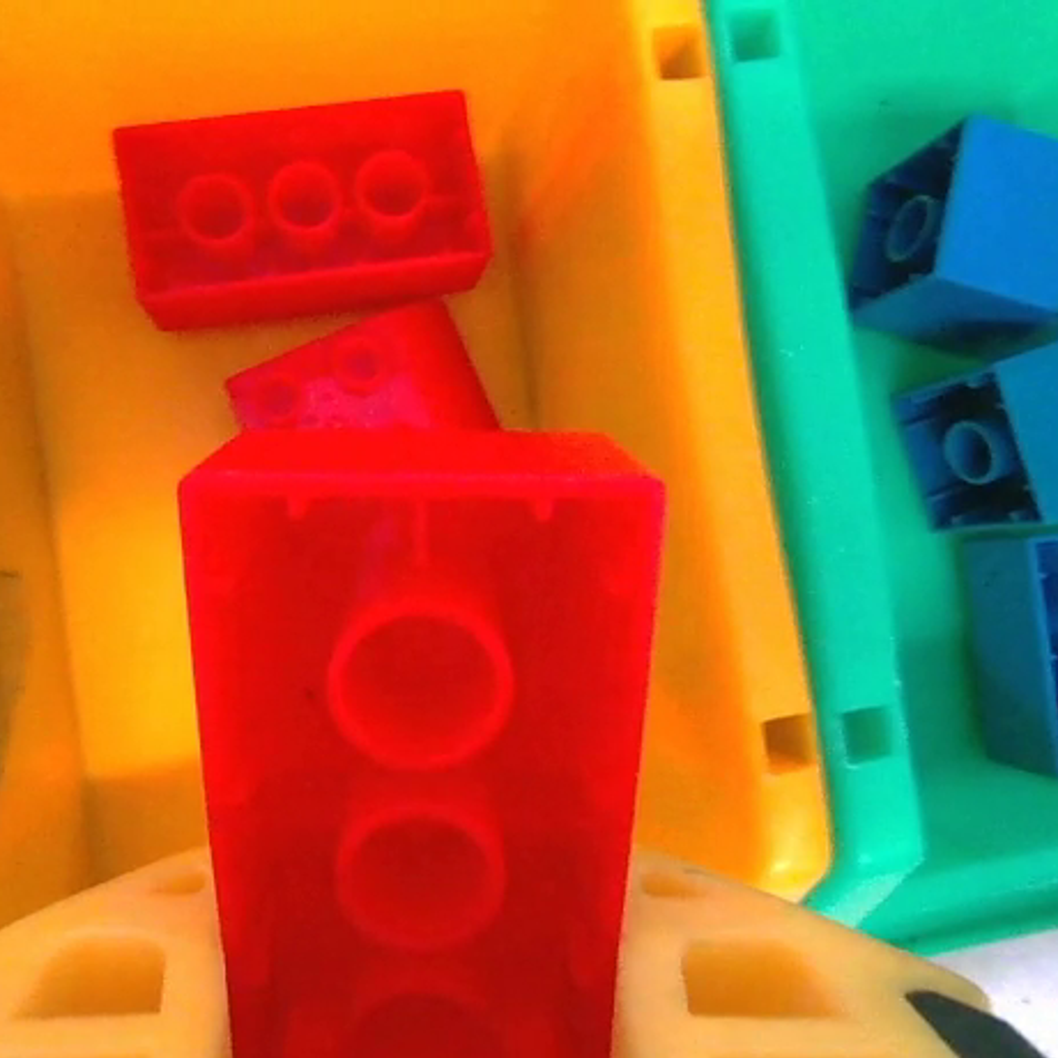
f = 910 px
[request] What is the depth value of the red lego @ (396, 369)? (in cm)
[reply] approximately 16 centimetres
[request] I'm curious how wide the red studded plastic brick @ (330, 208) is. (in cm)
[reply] approximately 3 centimetres
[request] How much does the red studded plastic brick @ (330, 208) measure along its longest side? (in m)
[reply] approximately 0.06 metres
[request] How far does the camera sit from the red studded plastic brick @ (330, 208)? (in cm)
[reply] approximately 16 centimetres
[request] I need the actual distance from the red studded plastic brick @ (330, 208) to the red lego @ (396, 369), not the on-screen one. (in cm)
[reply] approximately 3 centimetres
